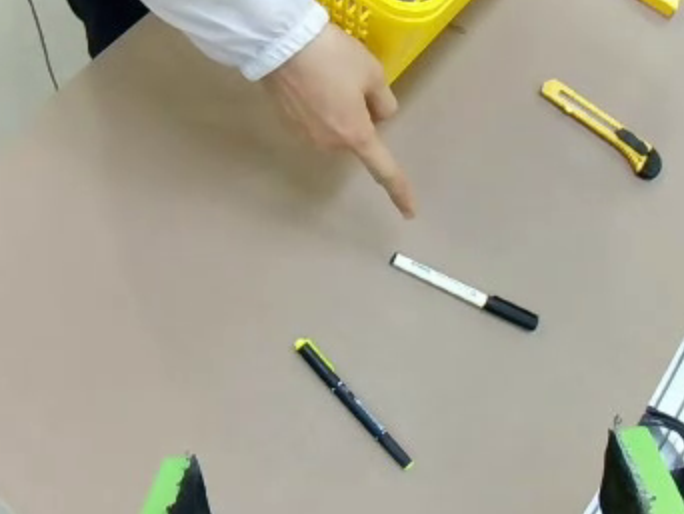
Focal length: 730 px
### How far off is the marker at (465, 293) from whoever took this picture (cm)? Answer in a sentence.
The distance from the camera to the marker at (465, 293) is 60.5 cm.

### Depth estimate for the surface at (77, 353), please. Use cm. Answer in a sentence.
Measured from the camera, the surface at (77, 353) is 55.1 cm away.

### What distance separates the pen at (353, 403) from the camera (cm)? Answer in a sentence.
The camera's distance to the pen at (353, 403) comes out to 55.9 cm.

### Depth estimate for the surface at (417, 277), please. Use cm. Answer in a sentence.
From the lens, the surface at (417, 277) is about 61.0 cm away.

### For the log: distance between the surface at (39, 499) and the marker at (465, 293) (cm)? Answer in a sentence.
The 3D distance between the surface at (39, 499) and the marker at (465, 293) comes to 38.6 cm.

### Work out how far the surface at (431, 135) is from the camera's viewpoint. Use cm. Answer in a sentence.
Judging by eye, the surface at (431, 135) is 65.7 cm from the camera.

